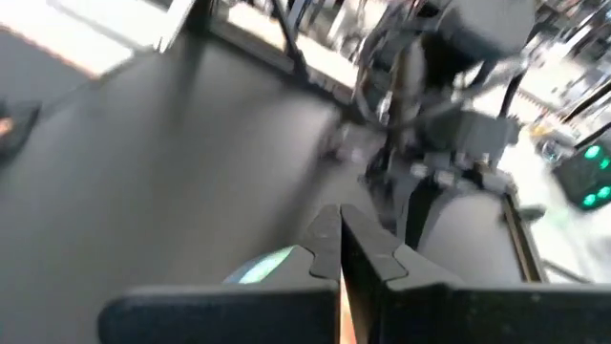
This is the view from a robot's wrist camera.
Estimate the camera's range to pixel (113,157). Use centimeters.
Around 35.6 cm
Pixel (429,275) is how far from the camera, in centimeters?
Around 6.0 cm
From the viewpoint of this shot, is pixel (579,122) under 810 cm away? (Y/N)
Y
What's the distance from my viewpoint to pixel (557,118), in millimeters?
Around 3533 mm
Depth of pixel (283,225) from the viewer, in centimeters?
Around 39.2 cm
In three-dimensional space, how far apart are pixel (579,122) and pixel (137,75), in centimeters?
Around 453.4 cm
